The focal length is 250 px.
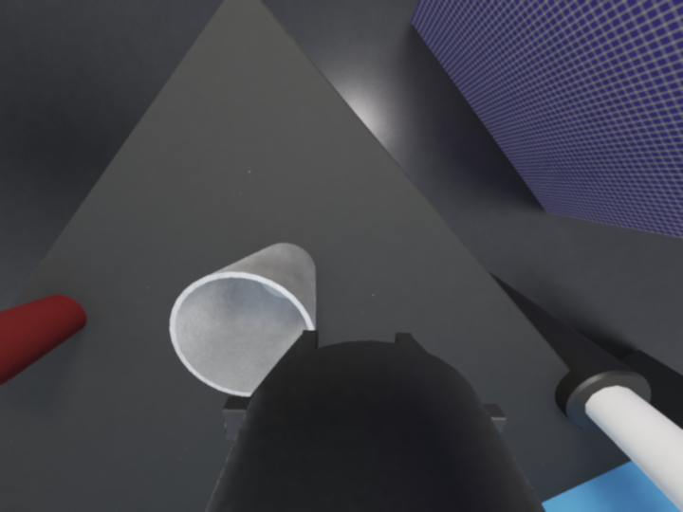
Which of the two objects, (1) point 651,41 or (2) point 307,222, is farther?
(1) point 651,41

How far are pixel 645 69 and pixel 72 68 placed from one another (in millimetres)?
1305

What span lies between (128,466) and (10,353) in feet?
0.872

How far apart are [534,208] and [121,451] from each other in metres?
1.145

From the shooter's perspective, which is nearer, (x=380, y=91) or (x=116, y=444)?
(x=116, y=444)

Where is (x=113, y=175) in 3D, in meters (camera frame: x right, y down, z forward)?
(-0.217, -0.076, 0.239)

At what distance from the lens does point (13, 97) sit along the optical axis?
76.3 centimetres

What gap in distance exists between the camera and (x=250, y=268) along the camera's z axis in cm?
15.2

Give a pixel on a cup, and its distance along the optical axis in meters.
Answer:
[245,318], 0.223 meters

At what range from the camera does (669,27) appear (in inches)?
11.94

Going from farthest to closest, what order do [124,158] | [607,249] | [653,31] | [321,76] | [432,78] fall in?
[607,249] → [432,78] → [653,31] → [124,158] → [321,76]

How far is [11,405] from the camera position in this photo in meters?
0.333

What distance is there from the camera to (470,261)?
25.7 centimetres

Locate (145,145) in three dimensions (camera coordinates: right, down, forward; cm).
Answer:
(-17.9, -10.1, 23.0)

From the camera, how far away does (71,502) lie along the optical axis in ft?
1.290

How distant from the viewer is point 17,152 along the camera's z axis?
812 millimetres

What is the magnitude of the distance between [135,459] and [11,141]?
109.6 cm

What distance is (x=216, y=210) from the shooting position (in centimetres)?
24.7
